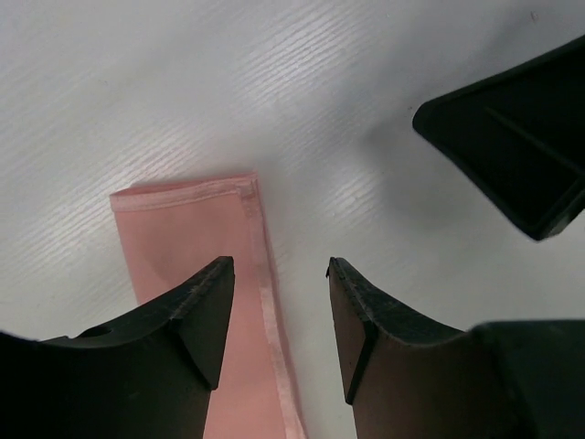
Operator: Exercise: find the lateral displacement from the fingertips to the salmon-pink napkin located at (x=175, y=228). (in centimeters) Tell me briefly.
Robot: Around 6.7 cm to the left.
Operator: how far is the salmon-pink napkin located at (x=175, y=228) in front of gripper along the direction its pointing
(in centimeters) Tell me briefly.
Robot: 5.4 cm from the fingertips.
